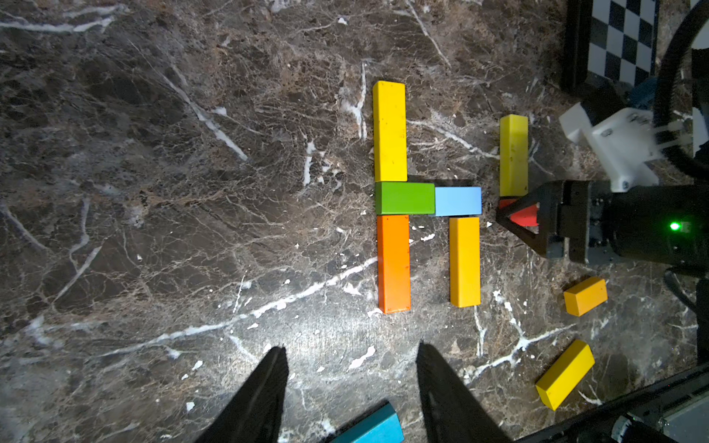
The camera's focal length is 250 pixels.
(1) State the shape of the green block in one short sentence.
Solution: The green block is a rectangular box shape.
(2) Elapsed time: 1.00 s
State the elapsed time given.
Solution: 1.00 s
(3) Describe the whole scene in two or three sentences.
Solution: Coloured rectangular blocks lie on a dark brown marbled surface with white veins, several of them arranged end to end in the middle. A black robotic arm with a gripper reaches in from the right beside a red block, and part of a black-and-white checkered board shows at the top right. Two dark gripper fingers are visible at the bottom edge, with a blue block between them.
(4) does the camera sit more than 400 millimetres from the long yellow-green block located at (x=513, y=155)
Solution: No.
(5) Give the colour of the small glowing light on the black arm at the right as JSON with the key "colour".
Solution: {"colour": "green"}
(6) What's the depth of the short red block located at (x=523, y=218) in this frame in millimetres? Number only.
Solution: 272
